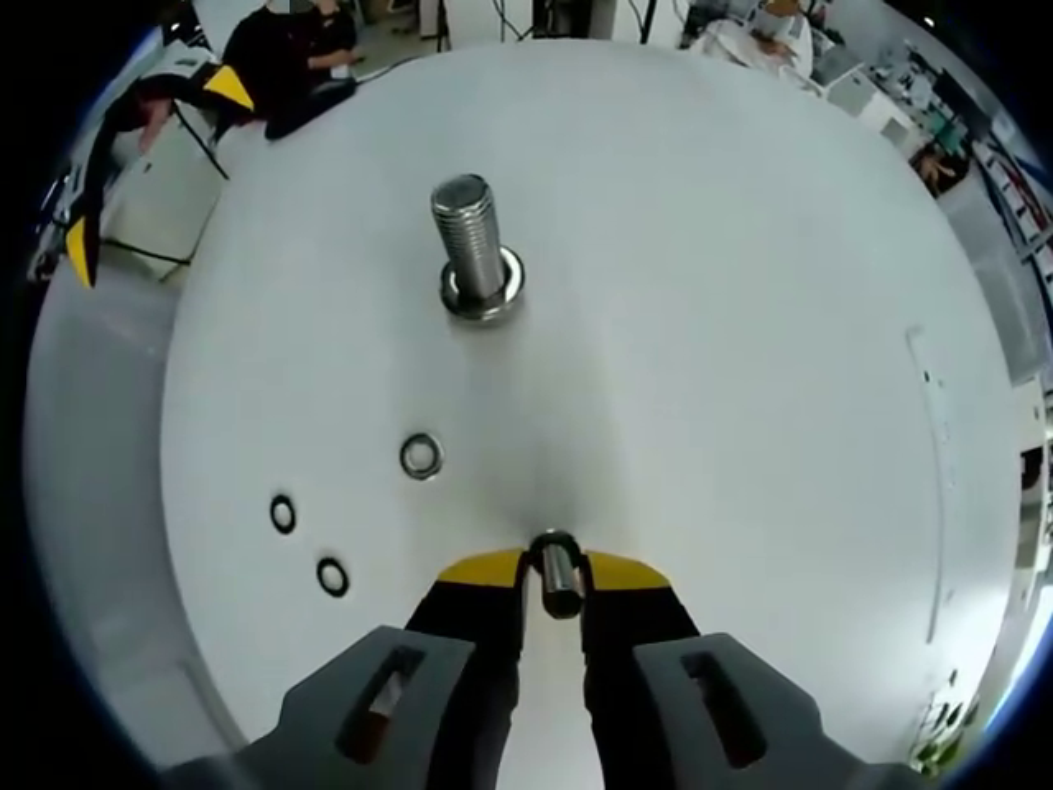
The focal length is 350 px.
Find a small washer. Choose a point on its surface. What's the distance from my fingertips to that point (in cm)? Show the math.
Where the fingertips would meet: pixel (548, 562), depth ≈ 12.5 cm
Small washer: pixel (422, 456), depth ≈ 13.9 cm
Ahead = object depth − fingertip depth = 13.9 − 12.5 = 1.4 cm
Right of the fingertips ≈ -5.2 cm
Down from the fingertips ≈ -3.9 cm
Total distance = √(ahead² + right² + down²) = √(1.4² + (-5.2)² + (-3.9)²) = 6.6 cm
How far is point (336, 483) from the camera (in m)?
0.136
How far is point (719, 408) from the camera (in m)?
0.143
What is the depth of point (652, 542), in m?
0.131
